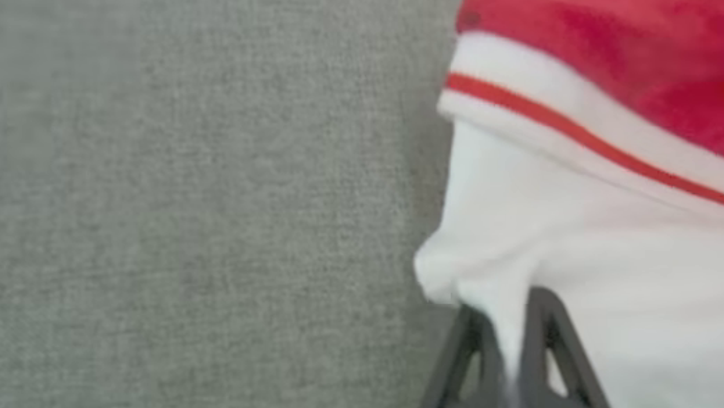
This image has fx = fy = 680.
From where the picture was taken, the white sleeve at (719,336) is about 5.1 inches away.
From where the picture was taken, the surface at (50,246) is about 6.0 inches away.
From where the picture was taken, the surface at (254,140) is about 6.5 inches away.
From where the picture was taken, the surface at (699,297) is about 5.2 inches away.
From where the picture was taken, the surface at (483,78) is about 5.2 inches away.
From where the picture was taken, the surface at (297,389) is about 5.4 inches away.
